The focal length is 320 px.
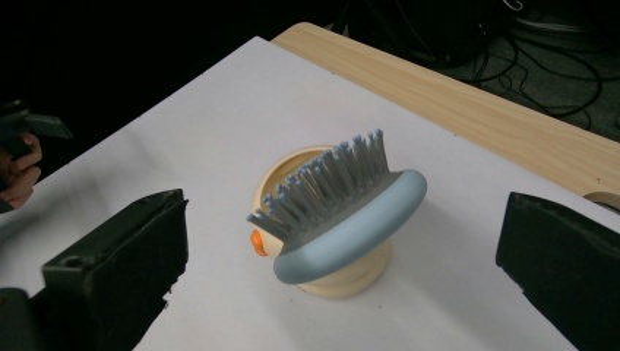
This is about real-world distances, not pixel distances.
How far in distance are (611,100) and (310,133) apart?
131.2 cm

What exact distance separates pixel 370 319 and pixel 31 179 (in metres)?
0.43

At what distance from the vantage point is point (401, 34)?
1392mm

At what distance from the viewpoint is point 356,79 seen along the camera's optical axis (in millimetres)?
474

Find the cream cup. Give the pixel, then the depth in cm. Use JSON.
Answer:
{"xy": [351, 281], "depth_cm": 24.7}

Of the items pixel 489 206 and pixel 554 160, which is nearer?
pixel 489 206

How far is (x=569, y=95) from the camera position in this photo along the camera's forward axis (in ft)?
3.87

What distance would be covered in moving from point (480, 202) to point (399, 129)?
0.399 ft

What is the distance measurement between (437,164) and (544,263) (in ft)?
0.90

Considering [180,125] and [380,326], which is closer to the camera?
[380,326]

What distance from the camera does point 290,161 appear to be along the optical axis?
25.2 centimetres

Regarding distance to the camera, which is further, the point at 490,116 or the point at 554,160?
the point at 490,116

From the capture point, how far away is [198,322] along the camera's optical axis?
29.4 centimetres

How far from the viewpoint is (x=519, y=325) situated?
235 mm

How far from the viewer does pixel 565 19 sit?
138.5 cm

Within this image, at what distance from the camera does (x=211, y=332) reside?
0.937 feet

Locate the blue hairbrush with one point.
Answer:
[344,212]

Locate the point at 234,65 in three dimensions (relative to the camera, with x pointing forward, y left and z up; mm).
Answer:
(536, 126, 187)

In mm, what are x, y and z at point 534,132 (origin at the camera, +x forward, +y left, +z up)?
(352, -251, 48)
